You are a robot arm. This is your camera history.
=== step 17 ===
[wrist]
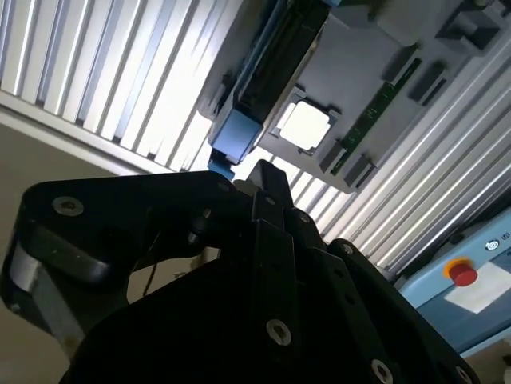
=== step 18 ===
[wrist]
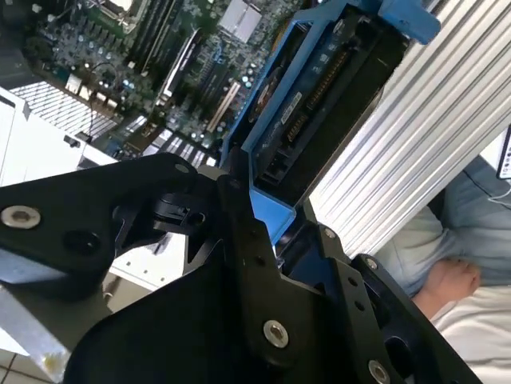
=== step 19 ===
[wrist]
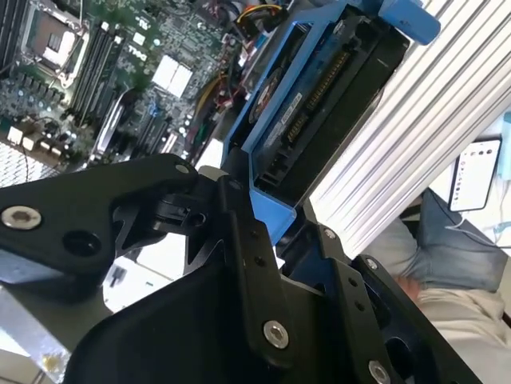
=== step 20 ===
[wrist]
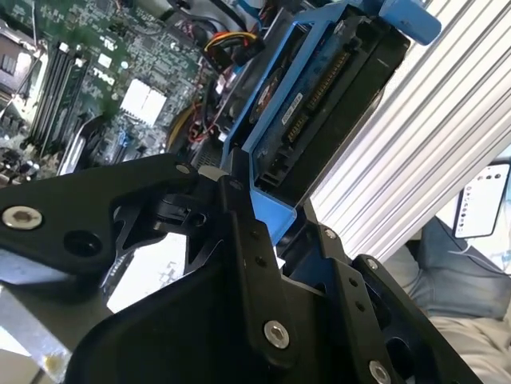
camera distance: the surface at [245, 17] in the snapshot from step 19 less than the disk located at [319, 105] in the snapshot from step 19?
no
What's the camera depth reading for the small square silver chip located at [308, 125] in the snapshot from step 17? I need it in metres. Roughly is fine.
0.32 m
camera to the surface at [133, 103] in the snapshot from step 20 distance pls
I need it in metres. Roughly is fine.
0.39 m
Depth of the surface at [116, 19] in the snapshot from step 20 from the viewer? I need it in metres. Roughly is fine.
0.35 m
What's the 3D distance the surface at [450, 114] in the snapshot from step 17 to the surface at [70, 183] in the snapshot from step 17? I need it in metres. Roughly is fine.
0.38 m
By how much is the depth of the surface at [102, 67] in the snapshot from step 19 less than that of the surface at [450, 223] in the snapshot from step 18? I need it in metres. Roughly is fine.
0.45 m
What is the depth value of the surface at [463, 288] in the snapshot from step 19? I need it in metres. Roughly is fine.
0.80 m
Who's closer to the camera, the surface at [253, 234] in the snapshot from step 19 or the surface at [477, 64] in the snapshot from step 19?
the surface at [253, 234] in the snapshot from step 19
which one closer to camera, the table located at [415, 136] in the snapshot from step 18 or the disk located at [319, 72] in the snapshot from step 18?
the disk
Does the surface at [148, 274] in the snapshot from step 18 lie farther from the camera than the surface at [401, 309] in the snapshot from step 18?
yes
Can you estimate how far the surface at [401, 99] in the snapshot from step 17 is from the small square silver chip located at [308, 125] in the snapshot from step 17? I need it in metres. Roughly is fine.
0.10 m
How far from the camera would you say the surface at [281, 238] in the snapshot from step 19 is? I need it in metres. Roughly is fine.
0.13 m
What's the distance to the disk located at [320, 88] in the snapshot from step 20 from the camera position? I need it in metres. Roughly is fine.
0.11 m
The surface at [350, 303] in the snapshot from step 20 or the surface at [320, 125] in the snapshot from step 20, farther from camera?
the surface at [320, 125] in the snapshot from step 20
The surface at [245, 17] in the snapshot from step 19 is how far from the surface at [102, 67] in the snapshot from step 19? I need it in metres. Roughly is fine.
0.26 m
